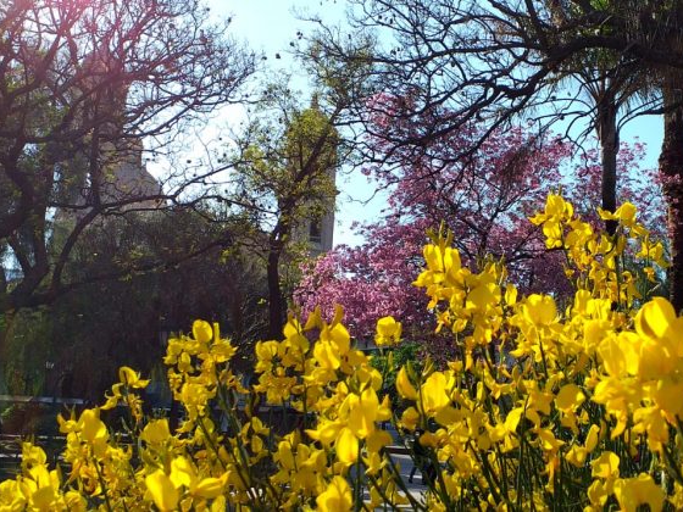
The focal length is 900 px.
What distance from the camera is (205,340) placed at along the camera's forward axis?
192cm

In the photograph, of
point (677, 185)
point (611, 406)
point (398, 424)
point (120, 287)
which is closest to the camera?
point (611, 406)

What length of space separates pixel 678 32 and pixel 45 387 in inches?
1095

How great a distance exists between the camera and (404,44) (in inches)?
302

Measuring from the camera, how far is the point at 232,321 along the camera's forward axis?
1913 cm

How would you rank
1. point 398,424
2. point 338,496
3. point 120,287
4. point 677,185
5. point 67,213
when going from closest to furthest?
1. point 338,496
2. point 398,424
3. point 677,185
4. point 67,213
5. point 120,287

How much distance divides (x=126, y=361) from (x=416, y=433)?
2369 cm

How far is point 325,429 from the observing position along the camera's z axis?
106 centimetres

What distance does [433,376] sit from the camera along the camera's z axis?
4.42ft

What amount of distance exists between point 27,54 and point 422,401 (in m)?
11.1

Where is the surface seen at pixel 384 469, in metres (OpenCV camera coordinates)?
(0.08, 0.39, 1.61)

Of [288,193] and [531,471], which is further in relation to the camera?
[288,193]

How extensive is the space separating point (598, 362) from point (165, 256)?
1227 centimetres

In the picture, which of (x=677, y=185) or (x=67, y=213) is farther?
(x=67, y=213)

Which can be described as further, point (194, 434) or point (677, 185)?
point (677, 185)

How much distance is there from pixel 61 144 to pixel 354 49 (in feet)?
16.9

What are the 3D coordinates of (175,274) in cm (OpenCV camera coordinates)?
(-422, 48, 2292)

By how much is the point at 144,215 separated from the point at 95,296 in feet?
7.79

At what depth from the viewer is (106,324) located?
23.4 meters

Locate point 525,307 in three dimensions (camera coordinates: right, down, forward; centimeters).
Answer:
(37, 10, 179)

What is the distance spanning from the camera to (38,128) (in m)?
12.7

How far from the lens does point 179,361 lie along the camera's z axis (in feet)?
7.11

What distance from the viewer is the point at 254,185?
1360 centimetres
